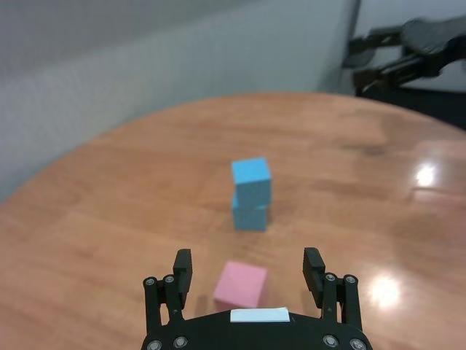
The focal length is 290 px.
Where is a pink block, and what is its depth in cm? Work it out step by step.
Location: (240, 285)
Edges: (219, 278), (262, 291)
Size in pixels = sqrt((262 - 219)^2 + (291 - 278)^2) = 45 px
Real size ≈ 3.0 cm
Depth = focal length * real size / size in pixels = 290 * 3.0 / 45 = 19.3 cm
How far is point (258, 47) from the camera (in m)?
0.739
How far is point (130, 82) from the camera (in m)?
0.481
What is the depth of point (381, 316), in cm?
19.1
